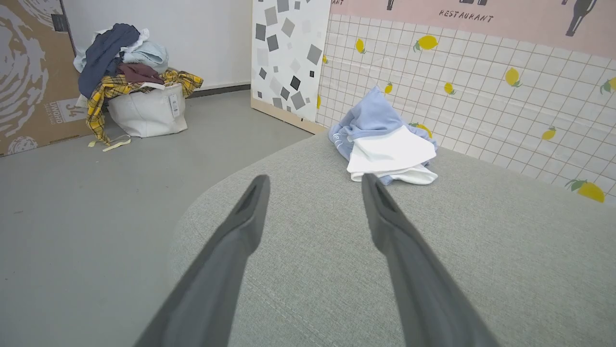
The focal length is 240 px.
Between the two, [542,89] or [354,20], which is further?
[354,20]

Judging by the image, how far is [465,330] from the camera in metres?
0.049

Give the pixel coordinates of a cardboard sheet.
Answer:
(28, 72)

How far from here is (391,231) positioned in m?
0.077

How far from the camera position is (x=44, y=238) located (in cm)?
64.2

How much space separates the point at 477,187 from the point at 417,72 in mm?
730

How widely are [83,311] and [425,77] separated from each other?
4.191 ft

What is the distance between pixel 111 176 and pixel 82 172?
5.09 inches

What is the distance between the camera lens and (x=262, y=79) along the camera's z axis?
148.2 centimetres

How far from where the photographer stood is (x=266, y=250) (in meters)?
0.263

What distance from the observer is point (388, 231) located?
3.09 inches

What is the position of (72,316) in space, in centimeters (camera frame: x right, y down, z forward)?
(-52.1, 33.9, 48.9)

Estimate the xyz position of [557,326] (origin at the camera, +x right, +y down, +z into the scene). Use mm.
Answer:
(231, 148, 198)

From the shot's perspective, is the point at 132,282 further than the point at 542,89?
No

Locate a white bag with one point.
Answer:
(144, 111)

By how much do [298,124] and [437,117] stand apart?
0.759 m

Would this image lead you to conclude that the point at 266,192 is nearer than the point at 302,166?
Yes

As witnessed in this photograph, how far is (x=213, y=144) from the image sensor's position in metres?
1.194

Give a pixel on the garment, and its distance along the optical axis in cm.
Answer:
(370, 113), 36.1 cm

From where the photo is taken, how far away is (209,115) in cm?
148.2
